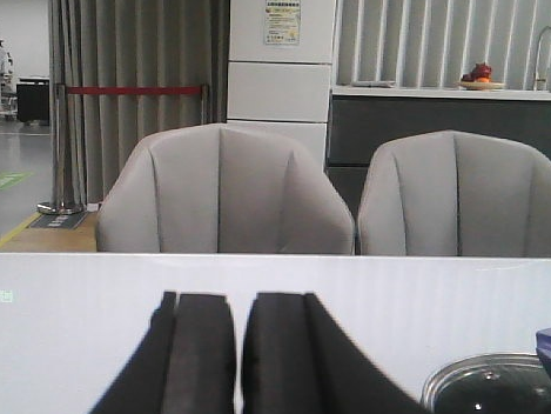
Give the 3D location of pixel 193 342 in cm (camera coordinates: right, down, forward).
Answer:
(-1.4, 2.3, 9.7)

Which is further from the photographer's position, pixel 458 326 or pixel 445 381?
pixel 458 326

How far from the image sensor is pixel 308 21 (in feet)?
10.44

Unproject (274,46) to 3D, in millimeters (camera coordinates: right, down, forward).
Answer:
(-7, -895, 3212)

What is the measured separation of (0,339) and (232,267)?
0.34m

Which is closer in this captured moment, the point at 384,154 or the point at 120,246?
the point at 120,246

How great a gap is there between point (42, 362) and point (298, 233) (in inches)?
25.85

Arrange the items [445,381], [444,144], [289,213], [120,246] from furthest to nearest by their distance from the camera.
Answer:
[444,144], [289,213], [120,246], [445,381]

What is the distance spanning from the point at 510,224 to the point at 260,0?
2.33 metres

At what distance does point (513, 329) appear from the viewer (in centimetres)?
68.7

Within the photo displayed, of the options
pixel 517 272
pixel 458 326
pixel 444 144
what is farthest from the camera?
pixel 444 144

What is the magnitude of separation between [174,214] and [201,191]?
0.247 feet

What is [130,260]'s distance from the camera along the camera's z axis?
2.713 feet

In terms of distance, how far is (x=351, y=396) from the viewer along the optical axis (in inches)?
3.25

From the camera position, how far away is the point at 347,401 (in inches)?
3.19

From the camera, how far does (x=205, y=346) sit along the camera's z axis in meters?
0.10

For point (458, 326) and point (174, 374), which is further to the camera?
point (458, 326)

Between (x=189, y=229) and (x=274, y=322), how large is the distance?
3.463ft

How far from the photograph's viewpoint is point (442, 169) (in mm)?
1247

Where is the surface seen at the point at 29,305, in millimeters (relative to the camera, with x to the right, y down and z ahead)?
(-283, 113, 652)

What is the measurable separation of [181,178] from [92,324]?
0.55 meters

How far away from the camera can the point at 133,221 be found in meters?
1.06

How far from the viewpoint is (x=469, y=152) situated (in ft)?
4.14
